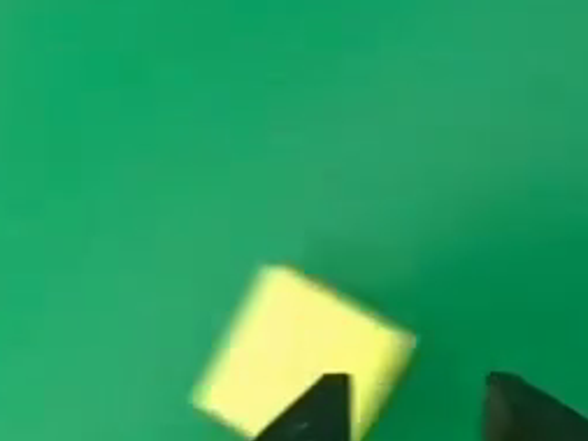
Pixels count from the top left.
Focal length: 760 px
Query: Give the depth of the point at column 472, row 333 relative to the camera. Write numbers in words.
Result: one hundred thirty-seven millimetres
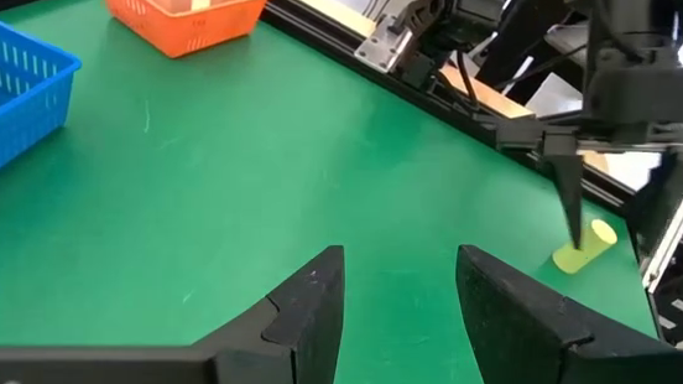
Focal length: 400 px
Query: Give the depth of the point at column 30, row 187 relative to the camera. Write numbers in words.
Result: two hundred eighty-two millimetres
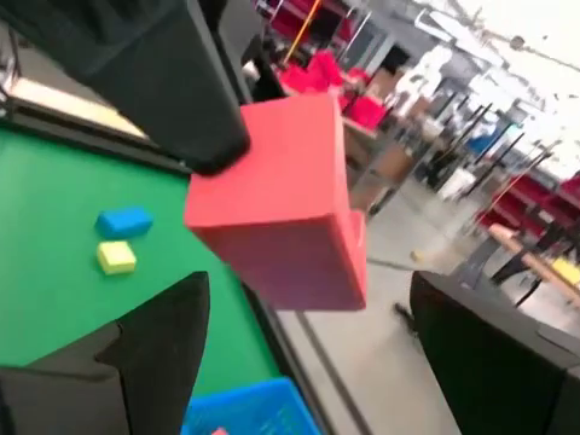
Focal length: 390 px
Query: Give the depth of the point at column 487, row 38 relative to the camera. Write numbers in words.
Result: four thousand two hundred eighty-nine millimetres
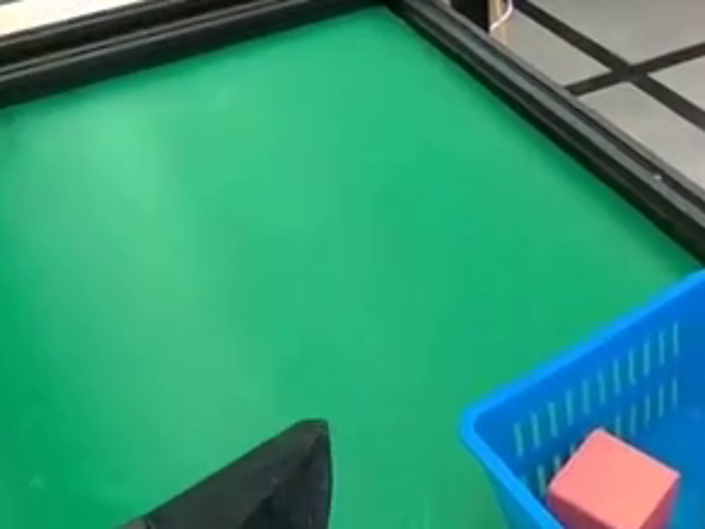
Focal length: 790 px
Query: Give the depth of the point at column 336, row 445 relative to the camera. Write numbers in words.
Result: two hundred ninety-four millimetres
